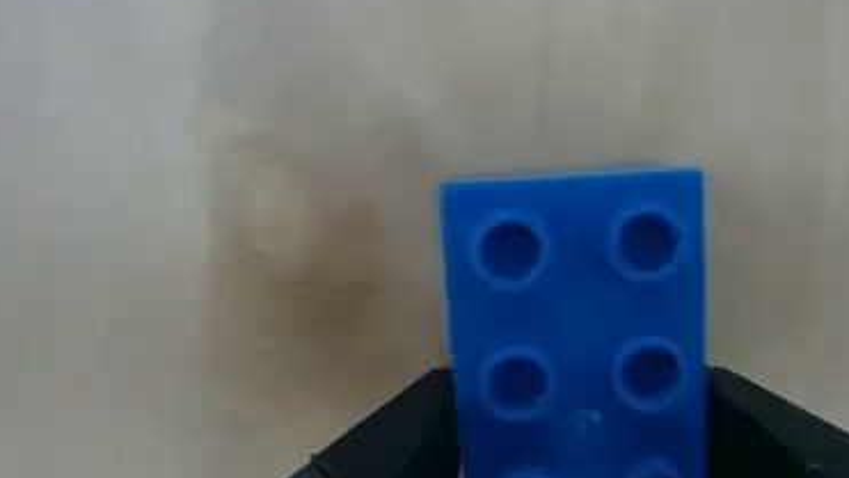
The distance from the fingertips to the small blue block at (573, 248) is 3.0 cm.
